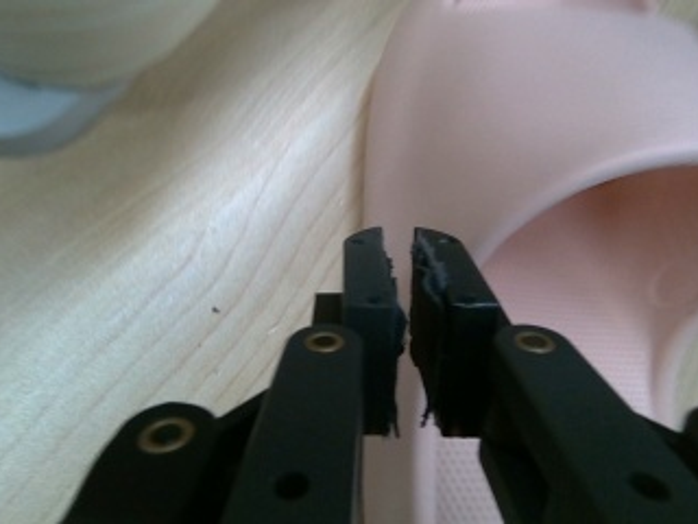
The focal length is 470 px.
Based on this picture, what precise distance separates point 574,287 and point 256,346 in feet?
0.360

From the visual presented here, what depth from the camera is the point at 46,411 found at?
119mm

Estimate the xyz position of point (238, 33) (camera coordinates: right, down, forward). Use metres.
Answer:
(-0.039, -0.080, 0.165)

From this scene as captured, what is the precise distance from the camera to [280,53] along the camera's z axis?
16.7 centimetres

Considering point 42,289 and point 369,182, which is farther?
point 369,182

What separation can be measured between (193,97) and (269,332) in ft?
0.266

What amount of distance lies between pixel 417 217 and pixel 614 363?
0.092 metres

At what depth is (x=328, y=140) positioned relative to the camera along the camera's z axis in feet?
0.533

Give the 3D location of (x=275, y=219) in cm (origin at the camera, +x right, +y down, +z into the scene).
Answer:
(-2.3, -1.3, 15.0)

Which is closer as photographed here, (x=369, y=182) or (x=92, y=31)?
(x=92, y=31)

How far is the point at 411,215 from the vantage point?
125 millimetres

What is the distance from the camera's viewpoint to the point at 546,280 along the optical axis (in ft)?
0.534

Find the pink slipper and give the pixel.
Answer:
[585,108]

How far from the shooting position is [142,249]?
0.448 ft

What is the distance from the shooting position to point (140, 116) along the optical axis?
14.7 cm

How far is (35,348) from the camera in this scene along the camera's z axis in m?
0.122

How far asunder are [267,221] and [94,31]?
6.6 centimetres

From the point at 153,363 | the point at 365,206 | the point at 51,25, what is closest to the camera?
the point at 51,25
